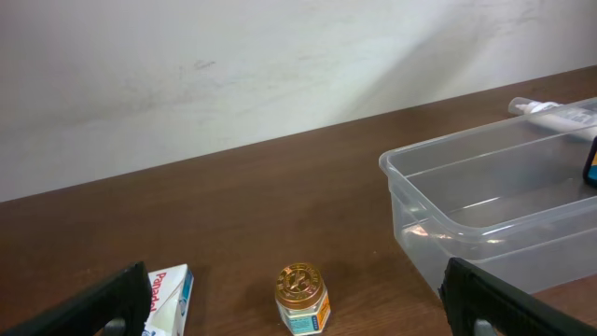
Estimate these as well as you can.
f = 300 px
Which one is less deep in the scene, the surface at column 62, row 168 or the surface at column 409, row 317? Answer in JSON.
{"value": "surface at column 409, row 317"}

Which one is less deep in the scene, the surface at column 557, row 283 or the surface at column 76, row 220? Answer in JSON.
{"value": "surface at column 557, row 283"}

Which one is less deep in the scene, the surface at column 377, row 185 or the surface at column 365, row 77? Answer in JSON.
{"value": "surface at column 377, row 185"}

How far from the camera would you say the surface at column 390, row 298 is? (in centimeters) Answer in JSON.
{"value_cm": 27}

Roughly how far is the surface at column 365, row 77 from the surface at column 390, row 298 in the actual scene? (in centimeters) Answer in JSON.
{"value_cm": 46}

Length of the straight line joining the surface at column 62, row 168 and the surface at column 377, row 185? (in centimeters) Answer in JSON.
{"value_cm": 59}

